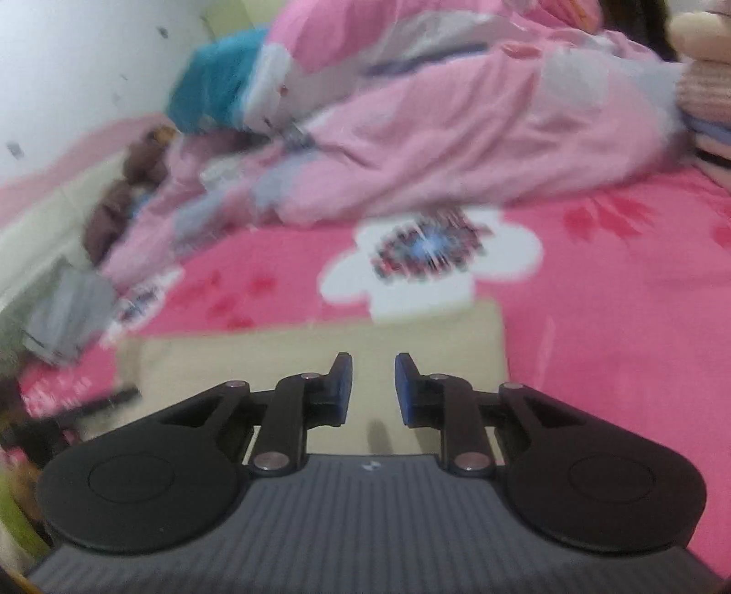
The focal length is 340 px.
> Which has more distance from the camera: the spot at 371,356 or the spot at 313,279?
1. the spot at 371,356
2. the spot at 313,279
2. the spot at 313,279
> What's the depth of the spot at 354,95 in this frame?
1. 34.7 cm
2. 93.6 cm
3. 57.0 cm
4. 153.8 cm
3. 57.0 cm
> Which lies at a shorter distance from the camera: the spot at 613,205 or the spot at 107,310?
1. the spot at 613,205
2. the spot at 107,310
1. the spot at 613,205
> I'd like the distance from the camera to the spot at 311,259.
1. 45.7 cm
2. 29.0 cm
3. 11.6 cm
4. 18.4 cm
1. 45.7 cm
